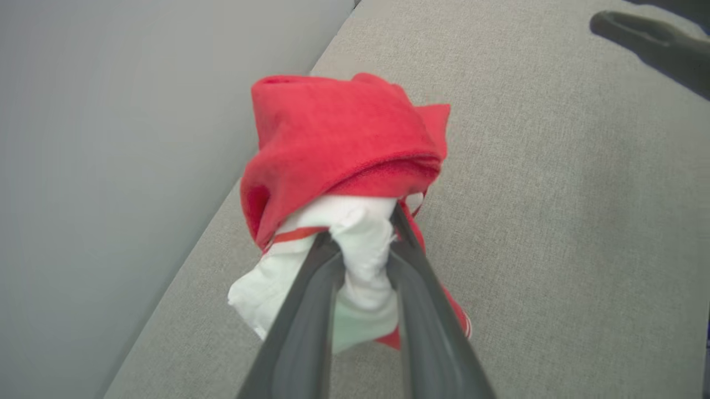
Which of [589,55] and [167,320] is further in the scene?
[589,55]

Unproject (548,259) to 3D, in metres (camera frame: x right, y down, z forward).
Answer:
(0.172, 0.062, 0.234)

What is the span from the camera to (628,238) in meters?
0.233

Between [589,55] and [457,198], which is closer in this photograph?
[457,198]

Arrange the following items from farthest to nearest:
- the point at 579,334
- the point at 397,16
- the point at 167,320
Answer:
the point at 397,16
the point at 167,320
the point at 579,334

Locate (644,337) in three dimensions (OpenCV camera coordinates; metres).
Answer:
(0.235, 0.120, 0.203)

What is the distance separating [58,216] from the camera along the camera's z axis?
31.1cm

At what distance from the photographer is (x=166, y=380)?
257 millimetres

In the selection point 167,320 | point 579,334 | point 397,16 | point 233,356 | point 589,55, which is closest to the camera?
point 579,334

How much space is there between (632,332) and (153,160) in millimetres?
584

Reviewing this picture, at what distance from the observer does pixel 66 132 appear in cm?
30.2

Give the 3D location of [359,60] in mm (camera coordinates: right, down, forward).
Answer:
(8, -193, 398)

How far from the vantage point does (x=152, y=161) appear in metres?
0.398

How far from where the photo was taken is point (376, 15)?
0.444 m

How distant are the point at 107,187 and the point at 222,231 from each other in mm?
180

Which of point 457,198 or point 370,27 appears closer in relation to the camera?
point 457,198

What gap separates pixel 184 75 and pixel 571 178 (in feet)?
1.705

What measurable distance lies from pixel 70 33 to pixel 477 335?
0.511m

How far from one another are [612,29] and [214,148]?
495mm

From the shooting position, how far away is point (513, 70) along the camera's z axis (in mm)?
325

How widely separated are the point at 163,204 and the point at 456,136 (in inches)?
17.00

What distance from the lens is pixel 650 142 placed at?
266 mm

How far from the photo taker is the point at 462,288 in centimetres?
23.5
